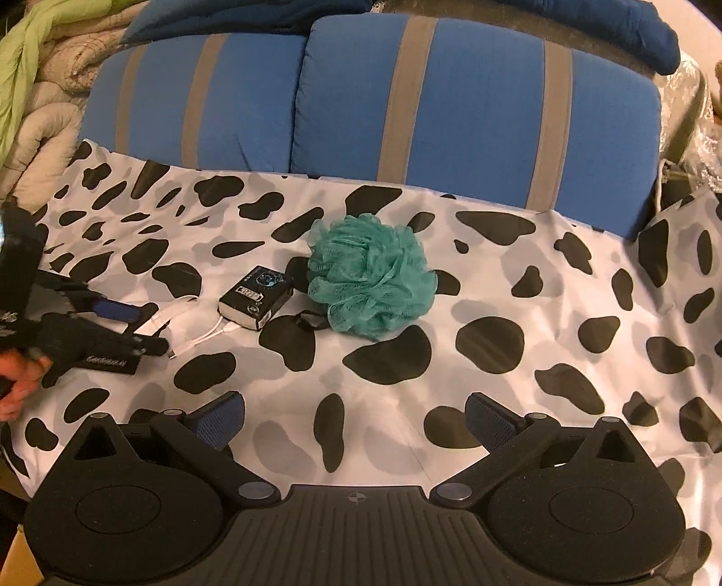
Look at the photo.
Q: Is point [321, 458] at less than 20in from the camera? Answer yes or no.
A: Yes.
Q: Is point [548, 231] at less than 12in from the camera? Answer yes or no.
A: No.
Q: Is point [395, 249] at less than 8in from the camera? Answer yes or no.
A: No.
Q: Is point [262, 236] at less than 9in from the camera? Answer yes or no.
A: No.
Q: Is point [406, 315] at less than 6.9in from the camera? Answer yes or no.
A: No.
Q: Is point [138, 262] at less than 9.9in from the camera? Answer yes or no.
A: No.
